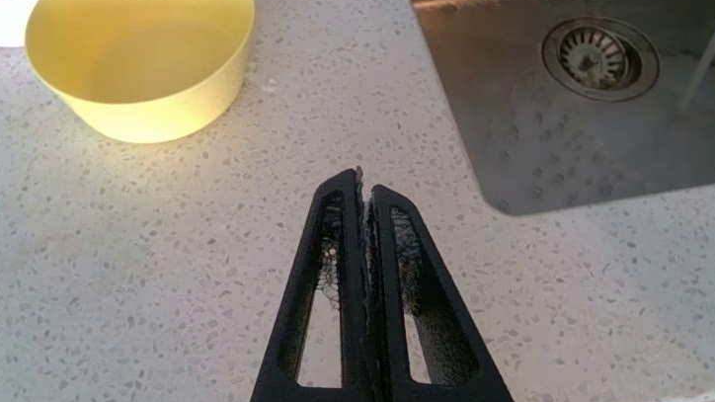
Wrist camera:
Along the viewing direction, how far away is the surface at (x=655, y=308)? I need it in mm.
301mm.
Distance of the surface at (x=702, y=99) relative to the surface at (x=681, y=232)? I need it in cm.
39.3cm.
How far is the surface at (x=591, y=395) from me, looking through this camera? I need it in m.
0.278m.
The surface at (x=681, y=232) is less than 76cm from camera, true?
Yes.
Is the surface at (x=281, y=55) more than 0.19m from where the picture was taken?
Yes.
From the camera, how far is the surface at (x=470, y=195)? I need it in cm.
33.4cm.
